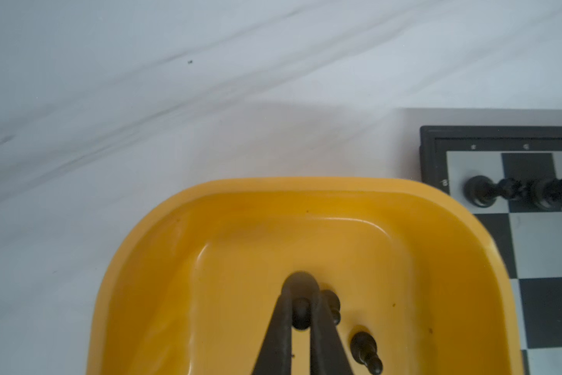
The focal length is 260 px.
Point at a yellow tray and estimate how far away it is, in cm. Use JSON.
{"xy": [388, 244], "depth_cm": 16.5}
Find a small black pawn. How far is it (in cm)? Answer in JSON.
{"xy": [363, 346], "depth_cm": 14.9}
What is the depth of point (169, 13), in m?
0.18
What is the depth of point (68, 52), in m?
0.17
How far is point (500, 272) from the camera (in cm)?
10.7
